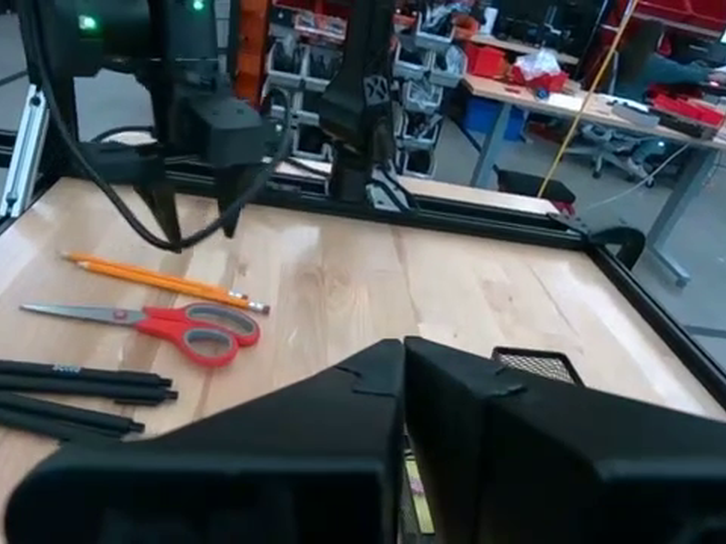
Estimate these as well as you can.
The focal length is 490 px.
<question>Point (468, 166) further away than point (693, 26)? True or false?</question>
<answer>False.</answer>
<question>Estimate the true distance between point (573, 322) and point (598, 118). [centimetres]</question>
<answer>196.6 cm.</answer>
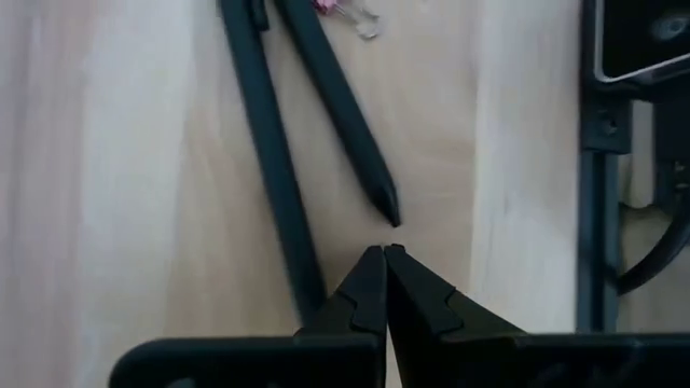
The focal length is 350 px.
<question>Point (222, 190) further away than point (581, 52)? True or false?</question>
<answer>False.</answer>
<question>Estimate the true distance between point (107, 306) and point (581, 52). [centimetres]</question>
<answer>16.6 cm.</answer>
